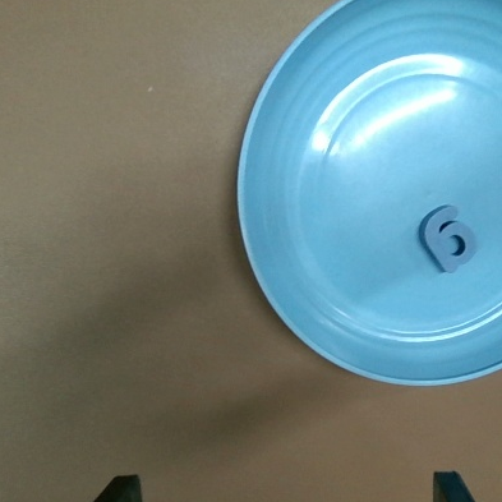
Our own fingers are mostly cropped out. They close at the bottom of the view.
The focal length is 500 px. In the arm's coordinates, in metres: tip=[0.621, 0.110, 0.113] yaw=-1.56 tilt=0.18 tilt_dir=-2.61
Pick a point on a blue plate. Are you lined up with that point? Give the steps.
Blue plate: pixel (437, 160)
Spot straight below the gripper: (280, 350)
Gap right in the picture ≈ 0.083 m
Gap up in the picture ≈ 0.101 m
Picture right, in the arm's axes = (cos(yaw), sin(yaw)) = (cos(-1.56), sin(-1.56)) = (0.011, -1.000)
Picture up, in the arm's axes = (-sin(yaw), cos(yaw)) = (1.000, 0.011)
Move = gap right × picture right + gap up × picture up = 0.083 × (0.011, -1.000) + 0.101 × (1.000, 0.011) = (0.102, -0.082) m
Goal = tip + move = (0.621, 0.110) + (0.102, -0.082) = (0.723, 0.028) m
Length of the move = √(0.102² + (-0.082)²) = 0.131 m
Lined up (within 0.02 m)? 0.131 ≥ 0.02, so no
